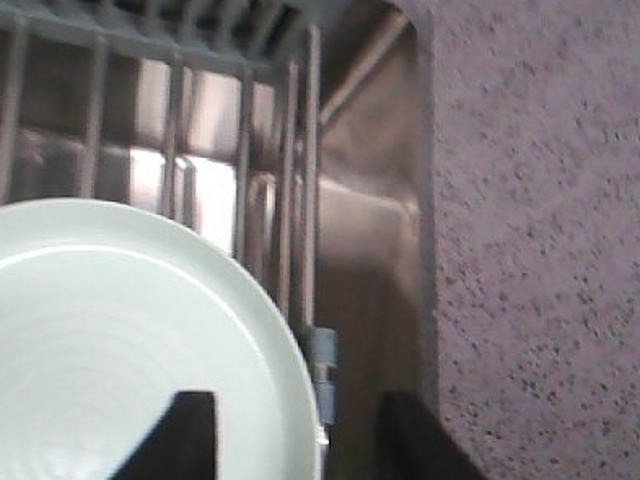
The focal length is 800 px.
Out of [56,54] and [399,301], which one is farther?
[56,54]

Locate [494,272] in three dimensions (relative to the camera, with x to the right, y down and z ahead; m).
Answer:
(0.070, 0.013, 0.328)

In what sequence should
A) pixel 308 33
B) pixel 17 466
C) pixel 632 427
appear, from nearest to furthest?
pixel 17 466 < pixel 632 427 < pixel 308 33

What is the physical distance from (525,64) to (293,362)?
0.568 ft

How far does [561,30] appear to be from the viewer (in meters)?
0.375

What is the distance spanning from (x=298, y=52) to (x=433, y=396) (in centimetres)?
16.6

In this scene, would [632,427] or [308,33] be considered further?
[308,33]

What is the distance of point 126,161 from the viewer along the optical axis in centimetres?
37.6

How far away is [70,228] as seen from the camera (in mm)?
303

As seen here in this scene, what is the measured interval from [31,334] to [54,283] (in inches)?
0.81

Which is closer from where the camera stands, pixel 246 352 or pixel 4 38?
pixel 246 352

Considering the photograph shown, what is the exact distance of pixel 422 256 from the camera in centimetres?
32.6

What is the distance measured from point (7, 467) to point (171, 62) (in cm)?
19.3

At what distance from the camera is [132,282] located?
1.013ft

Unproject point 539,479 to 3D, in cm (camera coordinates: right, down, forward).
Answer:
(8.4, 9.1, 31.0)

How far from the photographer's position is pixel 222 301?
1.009 feet

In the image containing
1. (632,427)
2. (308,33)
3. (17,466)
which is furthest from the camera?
(308,33)

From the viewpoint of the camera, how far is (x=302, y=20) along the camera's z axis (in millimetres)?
354

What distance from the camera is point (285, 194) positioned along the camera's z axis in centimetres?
34.4

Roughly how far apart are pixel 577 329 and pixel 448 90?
11.3cm

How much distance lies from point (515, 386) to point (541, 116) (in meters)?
0.120

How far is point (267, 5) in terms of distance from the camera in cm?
35.3

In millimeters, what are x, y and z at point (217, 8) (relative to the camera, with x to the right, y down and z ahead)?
(-46, -104, 366)
